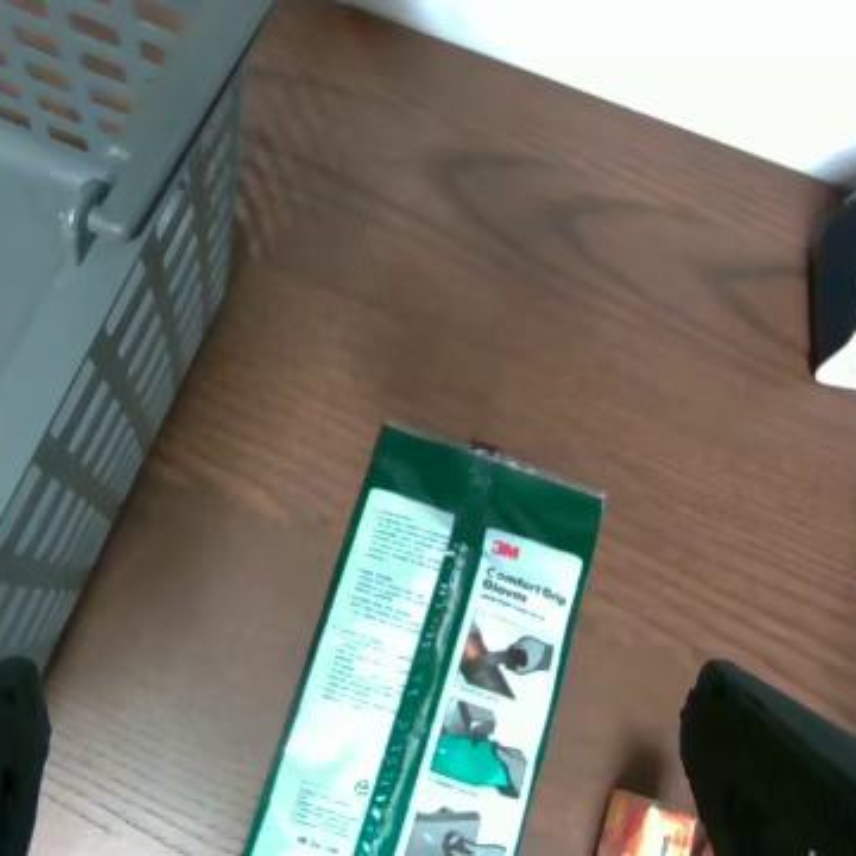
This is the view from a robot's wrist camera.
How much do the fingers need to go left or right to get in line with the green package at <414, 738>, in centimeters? Roughly 2.9 cm to the right for the green package at <414, 738>.
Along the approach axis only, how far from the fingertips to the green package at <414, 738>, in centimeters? Still 22.2 cm.
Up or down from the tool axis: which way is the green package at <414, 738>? For pointing at the green package at <414, 738>, the required vertical shift in the gripper's own frame is down.
